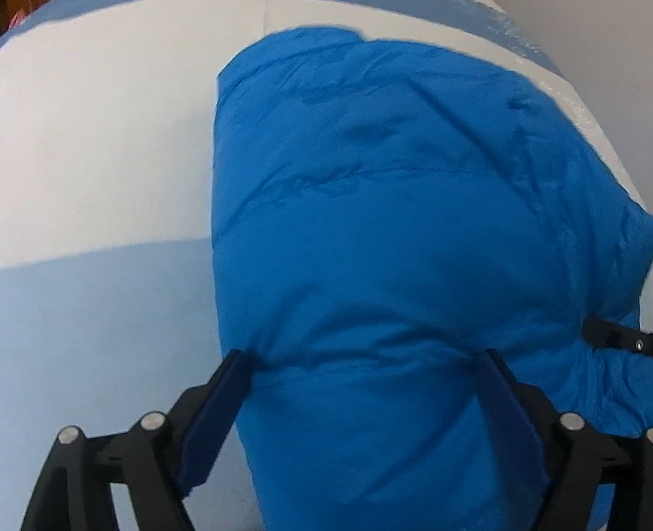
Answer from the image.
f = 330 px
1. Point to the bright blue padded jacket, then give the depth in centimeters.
column 393, row 250, 11.5 cm
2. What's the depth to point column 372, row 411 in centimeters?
Approx. 10.1 cm.
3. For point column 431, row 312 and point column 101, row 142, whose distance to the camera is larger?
Point column 101, row 142.
